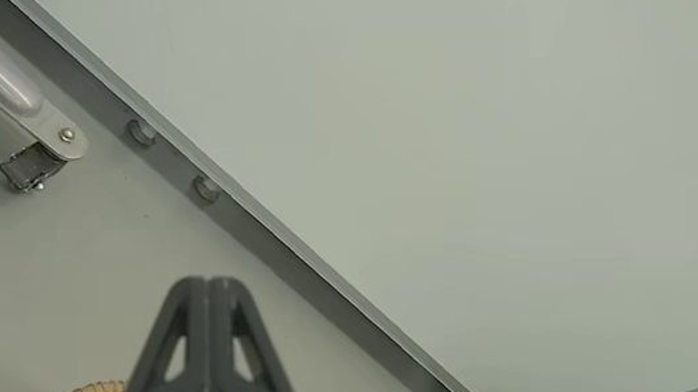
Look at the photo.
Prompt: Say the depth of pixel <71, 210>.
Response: 623 millimetres

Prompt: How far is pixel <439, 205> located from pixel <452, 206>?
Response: 13 millimetres

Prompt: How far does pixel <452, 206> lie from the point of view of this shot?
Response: 728 millimetres

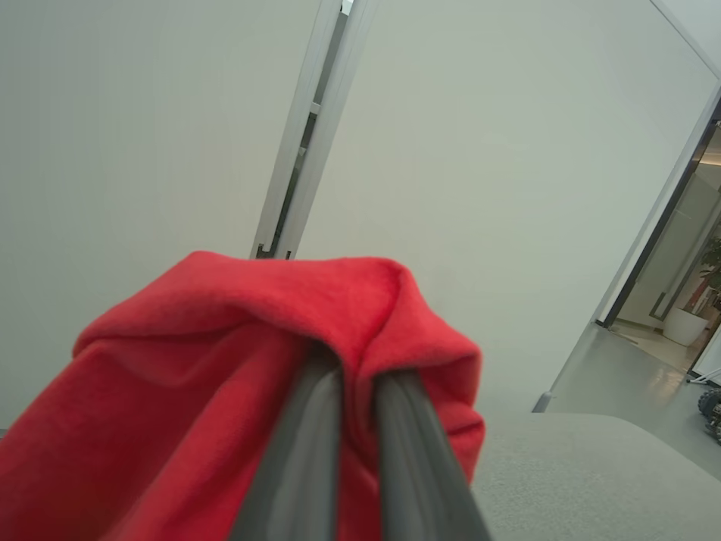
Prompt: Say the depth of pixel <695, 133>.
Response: 1034 millimetres

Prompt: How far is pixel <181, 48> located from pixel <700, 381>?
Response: 4324 millimetres

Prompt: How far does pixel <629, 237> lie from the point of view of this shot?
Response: 1110 millimetres

